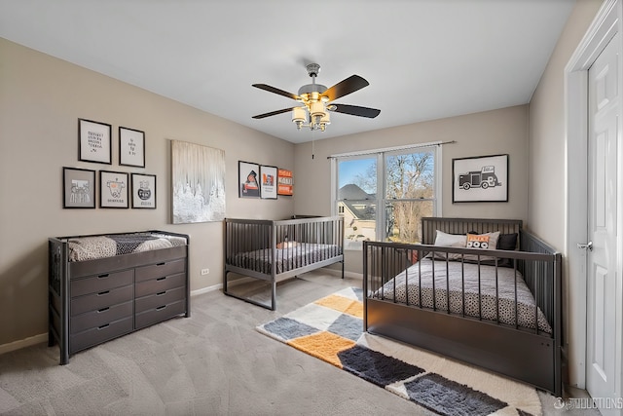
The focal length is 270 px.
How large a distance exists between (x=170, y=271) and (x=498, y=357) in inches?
114

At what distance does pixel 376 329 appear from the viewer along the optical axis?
242cm

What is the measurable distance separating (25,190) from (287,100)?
8.40 ft

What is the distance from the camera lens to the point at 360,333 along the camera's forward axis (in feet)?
8.13

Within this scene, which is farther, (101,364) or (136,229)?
(136,229)

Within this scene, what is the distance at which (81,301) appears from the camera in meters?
2.13

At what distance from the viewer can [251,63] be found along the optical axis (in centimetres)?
239

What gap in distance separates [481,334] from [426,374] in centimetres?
48

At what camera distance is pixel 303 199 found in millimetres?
5121

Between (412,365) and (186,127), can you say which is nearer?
(412,365)

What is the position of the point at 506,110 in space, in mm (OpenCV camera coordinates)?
(2420, -1207, 3350)

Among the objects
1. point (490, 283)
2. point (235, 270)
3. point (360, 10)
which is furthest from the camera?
point (235, 270)

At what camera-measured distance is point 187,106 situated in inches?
135

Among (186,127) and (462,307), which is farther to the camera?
(186,127)

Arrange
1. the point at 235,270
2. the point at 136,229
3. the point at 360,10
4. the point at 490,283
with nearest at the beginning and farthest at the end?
1. the point at 360,10
2. the point at 490,283
3. the point at 136,229
4. the point at 235,270

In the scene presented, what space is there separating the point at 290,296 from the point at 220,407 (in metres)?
1.95

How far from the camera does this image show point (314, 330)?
2547 millimetres

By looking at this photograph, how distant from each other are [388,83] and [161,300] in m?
3.15

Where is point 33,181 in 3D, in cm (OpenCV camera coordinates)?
(-233, -22, 226)

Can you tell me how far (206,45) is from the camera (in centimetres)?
213

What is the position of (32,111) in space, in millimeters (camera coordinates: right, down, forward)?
(-2331, -806, 2258)

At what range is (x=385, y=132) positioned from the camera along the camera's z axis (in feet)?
13.9

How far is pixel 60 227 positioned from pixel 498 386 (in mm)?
3656
